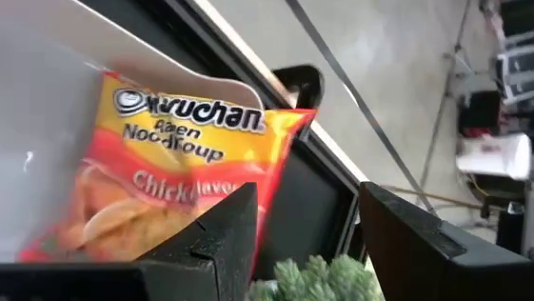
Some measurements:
the white bin at [42, 90] lateral offset from jaws: left: 15.3 cm
the white bin at [42, 90] distance along gripper axis: 8.3 cm
Gripper-view vertical move to the white bin at [42, 90]: up
